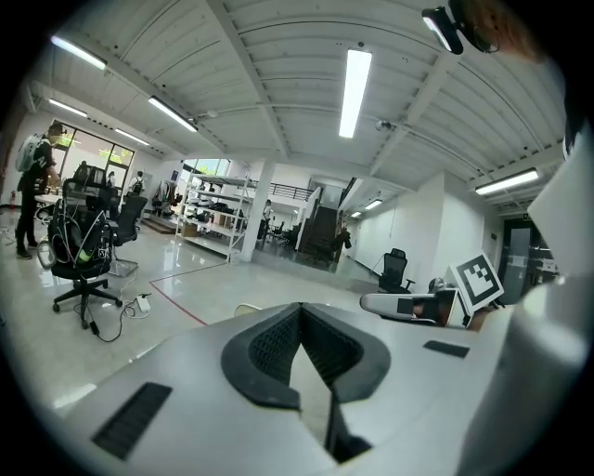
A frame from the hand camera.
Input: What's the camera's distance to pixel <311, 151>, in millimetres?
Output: Maybe 2856 millimetres.
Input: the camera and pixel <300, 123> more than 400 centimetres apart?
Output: No
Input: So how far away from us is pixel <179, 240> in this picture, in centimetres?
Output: It's 312.9 centimetres away.
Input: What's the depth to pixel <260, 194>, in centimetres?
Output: About 317.9 centimetres from the camera.
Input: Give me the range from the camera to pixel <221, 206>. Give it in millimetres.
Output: 3031 millimetres from the camera.
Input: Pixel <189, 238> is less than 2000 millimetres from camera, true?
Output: No
